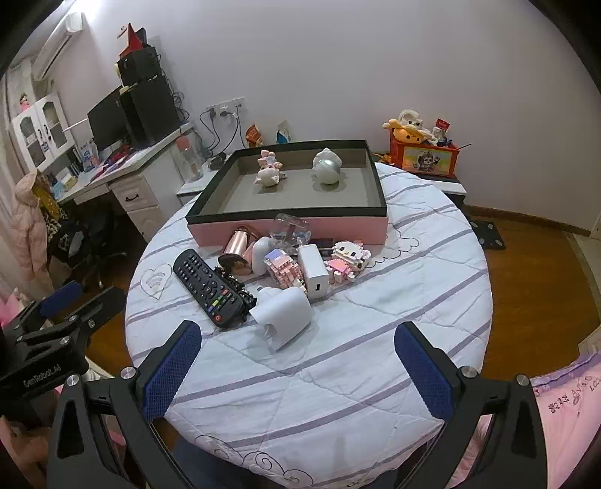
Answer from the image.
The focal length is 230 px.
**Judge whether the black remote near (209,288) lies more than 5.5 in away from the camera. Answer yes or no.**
Yes.

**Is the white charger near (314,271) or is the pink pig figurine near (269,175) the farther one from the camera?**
The pink pig figurine.

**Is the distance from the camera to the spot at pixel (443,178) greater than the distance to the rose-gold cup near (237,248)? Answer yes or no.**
Yes.

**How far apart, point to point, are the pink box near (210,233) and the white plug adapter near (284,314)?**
Roughly 18.6 cm.

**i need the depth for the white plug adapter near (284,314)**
Roughly 20.7 cm.

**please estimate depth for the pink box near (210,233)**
Roughly 32.5 cm.

